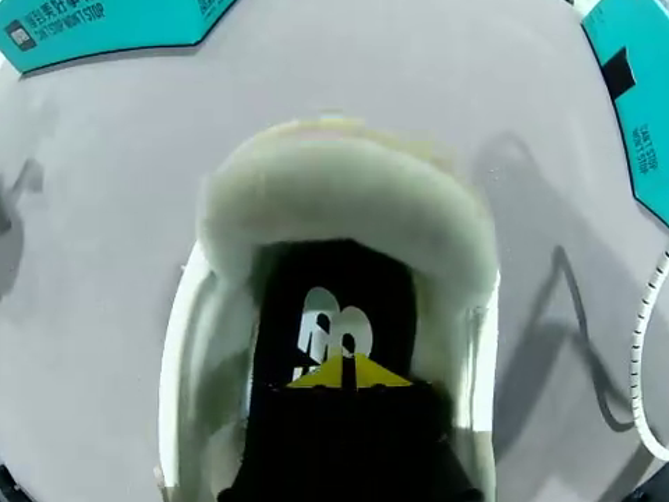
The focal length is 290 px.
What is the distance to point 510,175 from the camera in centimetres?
15.9

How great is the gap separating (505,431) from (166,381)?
0.181m

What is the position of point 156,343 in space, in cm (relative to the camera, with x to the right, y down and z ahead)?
(-9.9, 5.1, 13.7)

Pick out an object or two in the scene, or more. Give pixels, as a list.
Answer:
- shoe (343,200)
- black insole (326,321)

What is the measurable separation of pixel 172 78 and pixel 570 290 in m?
0.314

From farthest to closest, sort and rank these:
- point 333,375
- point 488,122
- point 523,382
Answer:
point 488,122 → point 523,382 → point 333,375

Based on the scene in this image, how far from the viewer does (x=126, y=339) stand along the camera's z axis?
5.35 inches

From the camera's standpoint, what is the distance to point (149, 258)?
5.67 inches

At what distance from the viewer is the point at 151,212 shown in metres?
0.148

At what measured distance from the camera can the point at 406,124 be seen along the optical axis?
6.36 inches

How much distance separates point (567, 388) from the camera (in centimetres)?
13.8

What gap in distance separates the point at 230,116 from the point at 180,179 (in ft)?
0.158

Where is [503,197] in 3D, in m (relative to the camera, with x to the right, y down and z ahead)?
(0.102, -0.033, 0.157)

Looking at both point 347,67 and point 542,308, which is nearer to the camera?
point 542,308

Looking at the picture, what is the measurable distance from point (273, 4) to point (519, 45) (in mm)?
222

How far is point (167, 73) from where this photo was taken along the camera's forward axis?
0.165m

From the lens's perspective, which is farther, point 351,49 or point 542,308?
point 351,49

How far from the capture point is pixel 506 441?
132 mm
